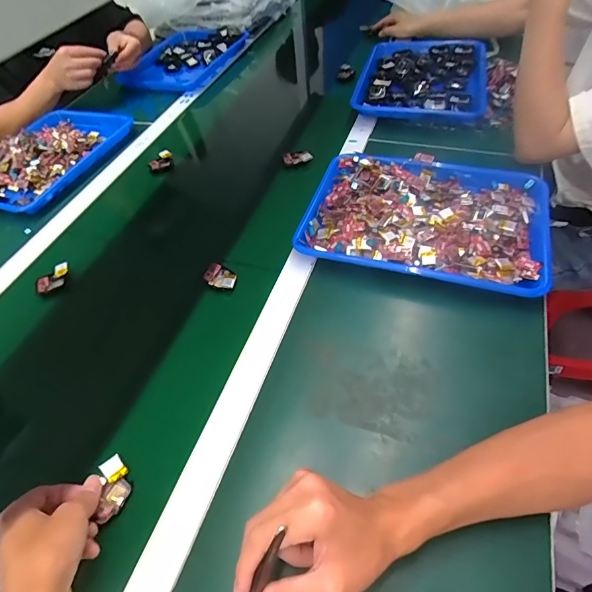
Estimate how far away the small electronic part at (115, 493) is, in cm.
40.4
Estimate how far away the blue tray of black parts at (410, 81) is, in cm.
88.6
